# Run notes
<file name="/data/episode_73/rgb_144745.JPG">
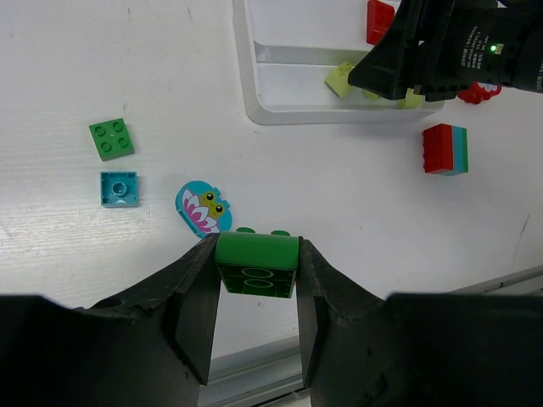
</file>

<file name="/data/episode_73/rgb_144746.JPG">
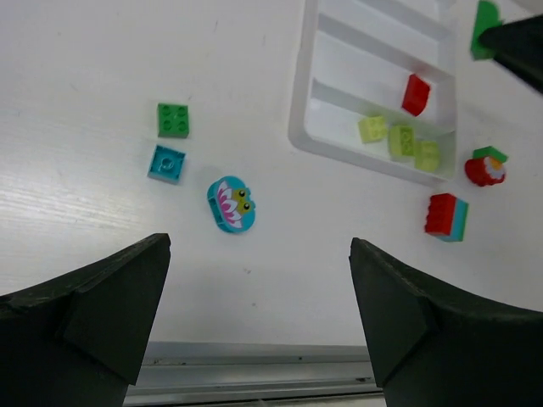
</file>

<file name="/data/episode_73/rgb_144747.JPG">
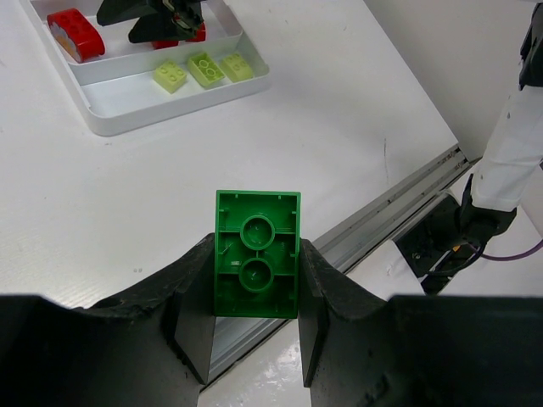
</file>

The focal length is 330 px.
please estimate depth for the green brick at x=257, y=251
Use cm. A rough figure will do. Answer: around 13 cm
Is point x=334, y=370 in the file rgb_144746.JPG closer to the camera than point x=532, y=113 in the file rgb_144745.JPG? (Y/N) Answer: Y
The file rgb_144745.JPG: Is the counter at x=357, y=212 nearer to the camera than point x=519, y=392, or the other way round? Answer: point x=519, y=392
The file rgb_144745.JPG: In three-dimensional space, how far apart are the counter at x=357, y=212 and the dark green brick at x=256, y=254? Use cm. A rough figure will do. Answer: around 32 cm
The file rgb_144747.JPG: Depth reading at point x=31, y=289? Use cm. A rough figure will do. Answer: around 33 cm
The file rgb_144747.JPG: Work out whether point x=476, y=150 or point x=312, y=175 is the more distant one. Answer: point x=476, y=150
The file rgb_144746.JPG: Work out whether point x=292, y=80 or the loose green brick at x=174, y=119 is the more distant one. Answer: point x=292, y=80
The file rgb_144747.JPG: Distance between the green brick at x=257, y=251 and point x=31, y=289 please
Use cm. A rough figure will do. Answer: around 31 cm
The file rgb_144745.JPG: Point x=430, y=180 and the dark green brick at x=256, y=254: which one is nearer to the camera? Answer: the dark green brick at x=256, y=254
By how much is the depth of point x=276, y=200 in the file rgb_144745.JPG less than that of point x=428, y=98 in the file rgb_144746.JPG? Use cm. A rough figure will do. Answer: 16 cm
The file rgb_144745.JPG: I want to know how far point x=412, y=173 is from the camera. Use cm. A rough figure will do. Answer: around 46 cm
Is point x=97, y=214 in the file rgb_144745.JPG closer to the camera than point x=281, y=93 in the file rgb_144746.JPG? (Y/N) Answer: Y
